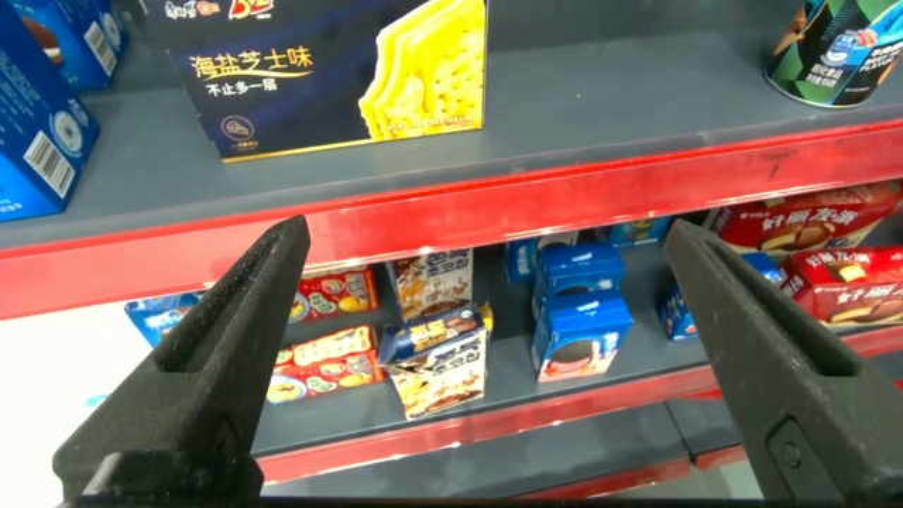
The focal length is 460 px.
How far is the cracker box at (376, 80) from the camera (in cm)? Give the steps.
True size ~ 16.0 cm
Opposite edges: (182, 80), (483, 80)
Apparent size = 483 - 182 = 301 px
Depth = focal length * true size / apparent size = 460 * 16.0 / 301 = 24.5 cm
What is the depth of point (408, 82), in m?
0.258
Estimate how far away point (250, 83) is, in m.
0.243
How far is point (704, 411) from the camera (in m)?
0.970
